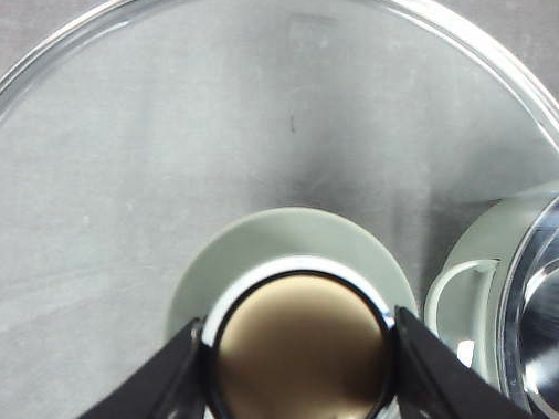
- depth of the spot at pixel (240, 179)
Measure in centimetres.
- The depth is 44.1cm.
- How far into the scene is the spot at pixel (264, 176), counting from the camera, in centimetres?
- It's about 44.1cm away.
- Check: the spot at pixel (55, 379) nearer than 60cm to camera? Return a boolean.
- true
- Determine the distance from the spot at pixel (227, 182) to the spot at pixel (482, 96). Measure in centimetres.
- I'd say 24.7cm.
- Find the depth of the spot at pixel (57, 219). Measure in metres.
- It's roughly 0.433m from the lens.
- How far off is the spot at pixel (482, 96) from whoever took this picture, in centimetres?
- I'd estimate 45.4cm.
